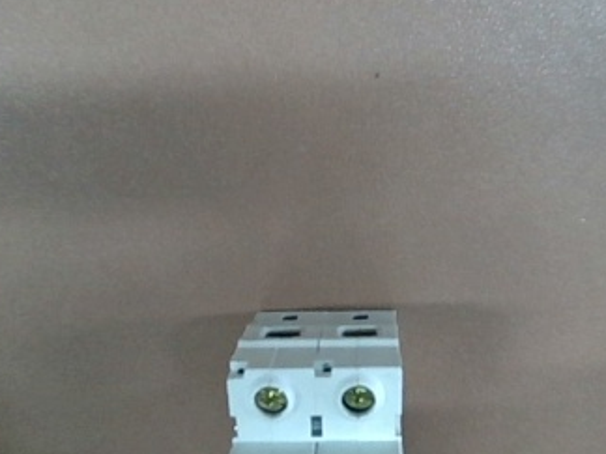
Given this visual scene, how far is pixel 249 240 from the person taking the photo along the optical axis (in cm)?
18.8

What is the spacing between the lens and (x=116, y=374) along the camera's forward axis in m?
0.200

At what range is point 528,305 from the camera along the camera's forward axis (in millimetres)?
184

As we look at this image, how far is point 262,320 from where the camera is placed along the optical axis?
0.607ft

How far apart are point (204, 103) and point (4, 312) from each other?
79 mm

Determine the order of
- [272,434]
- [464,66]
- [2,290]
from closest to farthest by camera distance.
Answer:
[272,434] → [464,66] → [2,290]

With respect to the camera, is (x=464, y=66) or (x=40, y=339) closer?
(x=464, y=66)

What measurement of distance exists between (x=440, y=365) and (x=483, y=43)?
8.3 centimetres

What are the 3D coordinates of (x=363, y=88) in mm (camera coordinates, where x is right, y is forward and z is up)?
(15, 177, 33)

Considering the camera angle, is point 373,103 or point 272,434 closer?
point 272,434

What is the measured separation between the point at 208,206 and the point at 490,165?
0.235 ft

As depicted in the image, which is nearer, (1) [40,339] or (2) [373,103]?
(2) [373,103]

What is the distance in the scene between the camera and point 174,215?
0.618 feet

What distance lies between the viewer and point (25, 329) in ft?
0.655

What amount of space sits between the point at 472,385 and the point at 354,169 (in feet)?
0.218

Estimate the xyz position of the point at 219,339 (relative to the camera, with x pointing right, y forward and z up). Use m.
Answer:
(-0.022, 0.195, -0.030)

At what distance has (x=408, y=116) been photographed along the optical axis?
0.580 feet

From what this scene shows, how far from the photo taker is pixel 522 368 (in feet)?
0.616

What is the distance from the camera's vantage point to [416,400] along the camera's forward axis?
7.59 inches

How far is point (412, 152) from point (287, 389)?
6.6 cm

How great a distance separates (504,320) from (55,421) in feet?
0.415

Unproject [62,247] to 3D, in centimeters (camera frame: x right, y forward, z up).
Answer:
(-6.2, 19.3, -0.6)

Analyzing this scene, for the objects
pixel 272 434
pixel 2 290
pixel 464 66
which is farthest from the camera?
pixel 2 290
